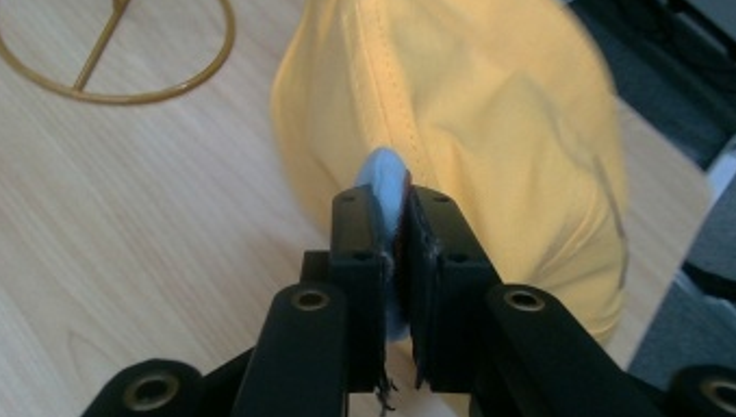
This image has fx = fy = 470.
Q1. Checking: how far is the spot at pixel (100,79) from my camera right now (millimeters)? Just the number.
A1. 299

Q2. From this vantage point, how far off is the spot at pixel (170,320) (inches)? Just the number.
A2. 9.8

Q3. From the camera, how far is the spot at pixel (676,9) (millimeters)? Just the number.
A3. 1819

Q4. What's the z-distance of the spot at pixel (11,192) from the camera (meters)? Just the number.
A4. 0.251

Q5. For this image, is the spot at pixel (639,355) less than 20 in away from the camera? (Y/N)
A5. N

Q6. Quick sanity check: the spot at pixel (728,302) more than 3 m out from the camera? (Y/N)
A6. N

